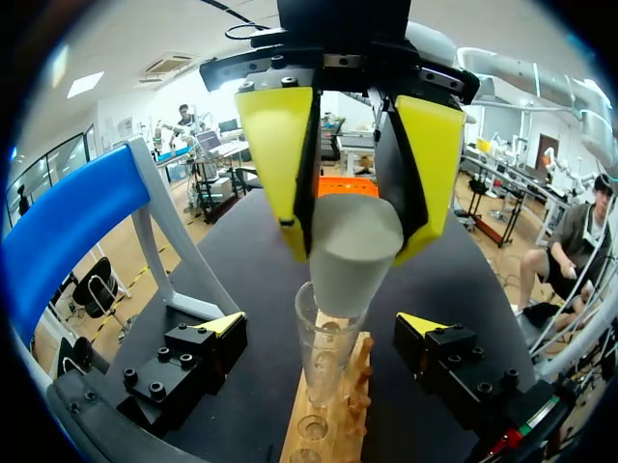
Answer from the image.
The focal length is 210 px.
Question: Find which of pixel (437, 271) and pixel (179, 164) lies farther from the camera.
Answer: Pixel (179, 164)

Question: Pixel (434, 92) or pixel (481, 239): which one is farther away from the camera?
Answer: Pixel (481, 239)

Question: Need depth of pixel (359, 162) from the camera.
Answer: 360 cm

